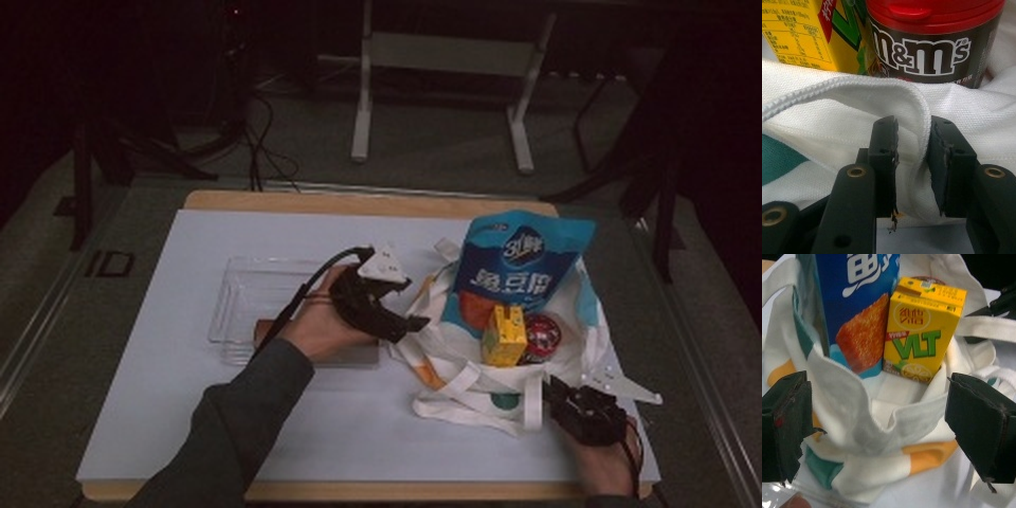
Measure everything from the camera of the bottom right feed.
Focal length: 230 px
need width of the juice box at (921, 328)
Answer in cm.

roughly 6 centimeters

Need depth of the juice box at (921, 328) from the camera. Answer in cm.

roughly 22 centimeters

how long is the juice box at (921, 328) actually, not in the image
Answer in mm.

roughly 108 millimeters

